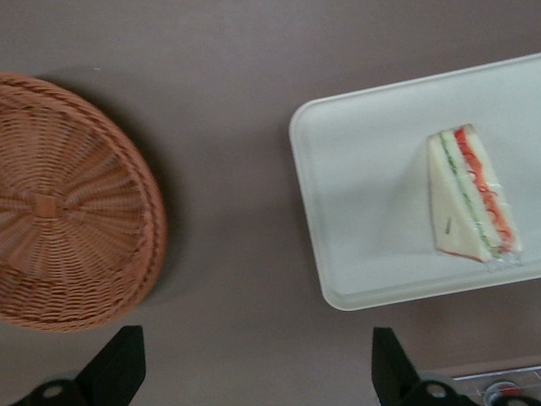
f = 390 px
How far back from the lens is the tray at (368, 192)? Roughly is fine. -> about 0.45 m
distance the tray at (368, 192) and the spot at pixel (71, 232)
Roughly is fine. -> about 0.35 m
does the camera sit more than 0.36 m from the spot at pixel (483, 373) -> yes
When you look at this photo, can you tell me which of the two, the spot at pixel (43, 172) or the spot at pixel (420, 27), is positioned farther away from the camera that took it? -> the spot at pixel (43, 172)
